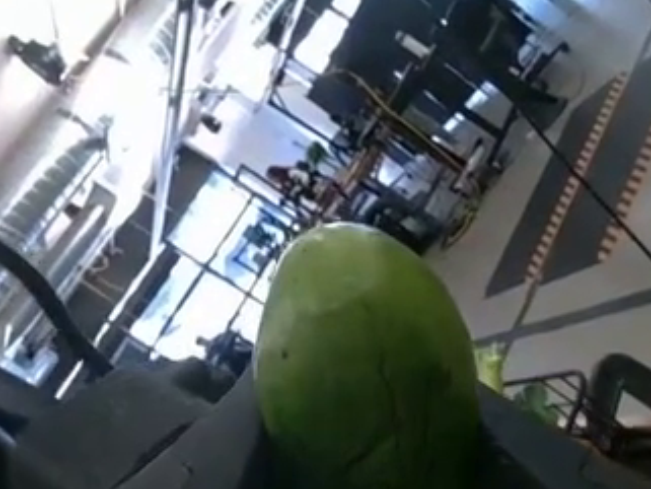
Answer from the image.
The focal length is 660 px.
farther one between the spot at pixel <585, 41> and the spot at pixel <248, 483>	the spot at pixel <585, 41>
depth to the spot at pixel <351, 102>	4.95 metres
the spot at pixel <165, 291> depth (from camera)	5.04 metres
